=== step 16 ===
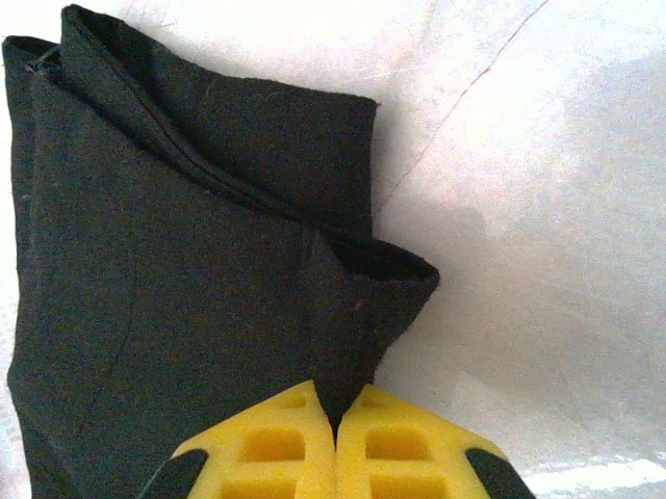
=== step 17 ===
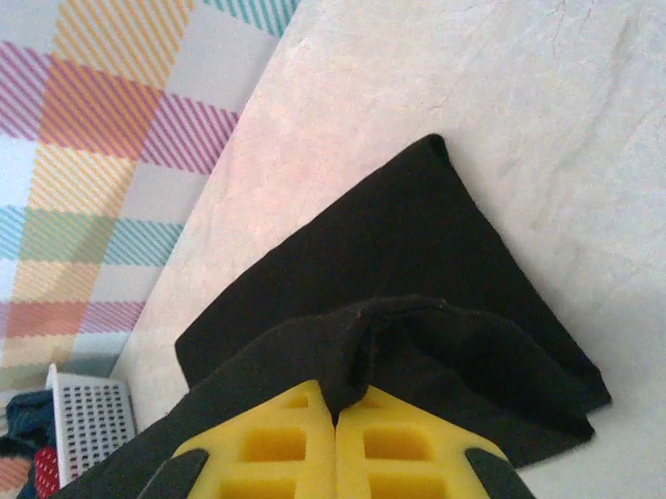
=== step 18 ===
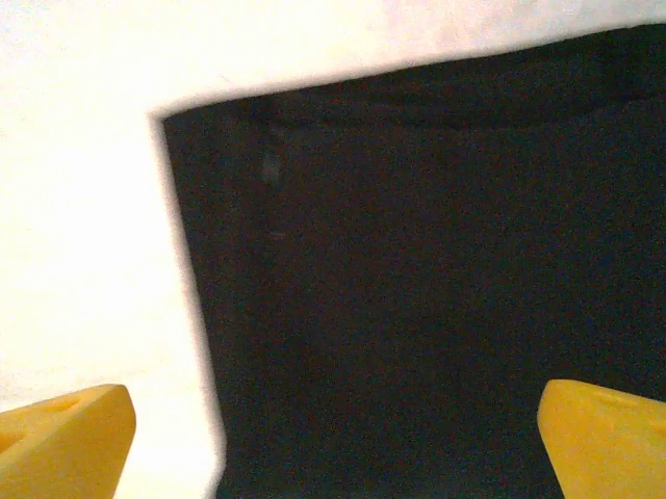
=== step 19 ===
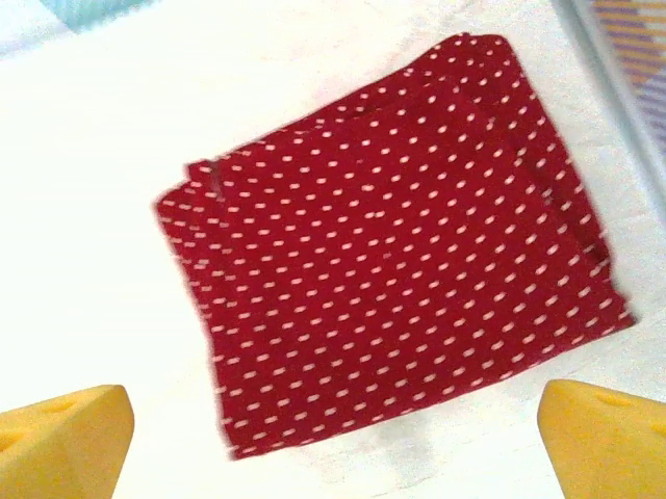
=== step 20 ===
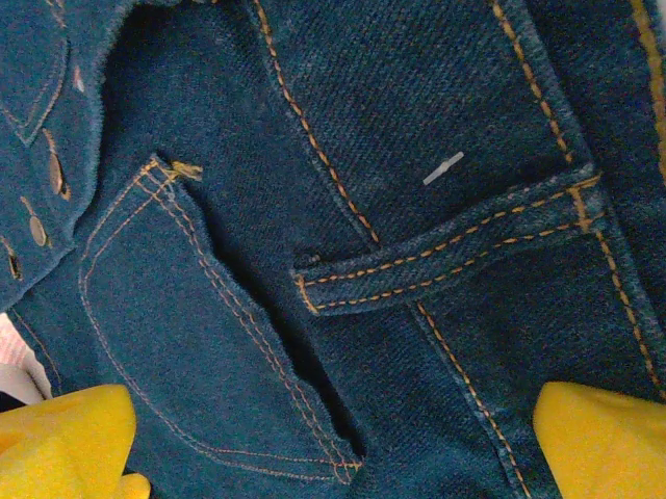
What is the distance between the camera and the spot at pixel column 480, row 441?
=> 10cm
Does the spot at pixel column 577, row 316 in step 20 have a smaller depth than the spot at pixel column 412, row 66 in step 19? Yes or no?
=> Yes
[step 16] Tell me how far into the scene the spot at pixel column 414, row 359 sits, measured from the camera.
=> 11cm
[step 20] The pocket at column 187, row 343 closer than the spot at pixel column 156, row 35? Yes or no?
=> No
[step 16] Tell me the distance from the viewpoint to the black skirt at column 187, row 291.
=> 14cm
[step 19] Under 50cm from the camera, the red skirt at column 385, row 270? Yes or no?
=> Yes
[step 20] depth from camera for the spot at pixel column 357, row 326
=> 11cm
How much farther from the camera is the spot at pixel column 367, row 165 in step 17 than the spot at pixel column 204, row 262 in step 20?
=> 14cm
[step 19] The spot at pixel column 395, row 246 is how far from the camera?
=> 25cm
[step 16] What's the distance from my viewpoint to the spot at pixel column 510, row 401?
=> 10cm
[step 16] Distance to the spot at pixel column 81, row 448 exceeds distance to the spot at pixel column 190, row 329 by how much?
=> 5cm
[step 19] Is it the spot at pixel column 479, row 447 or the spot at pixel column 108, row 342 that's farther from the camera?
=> The spot at pixel column 108, row 342
